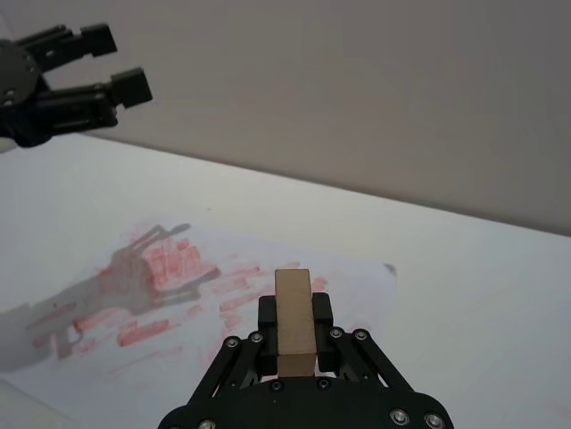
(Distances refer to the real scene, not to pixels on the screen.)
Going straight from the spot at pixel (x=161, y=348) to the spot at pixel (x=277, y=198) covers 207 millimetres.
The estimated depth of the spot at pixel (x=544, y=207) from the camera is 347 millimetres.
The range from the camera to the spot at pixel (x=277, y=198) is 419 millimetres.
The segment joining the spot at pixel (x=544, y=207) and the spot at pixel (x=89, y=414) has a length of 439 millimetres.
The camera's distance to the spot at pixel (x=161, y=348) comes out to 282 millimetres.
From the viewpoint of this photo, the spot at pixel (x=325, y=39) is 346 millimetres away.
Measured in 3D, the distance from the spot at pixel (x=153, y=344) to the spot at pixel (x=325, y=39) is 322 millimetres.
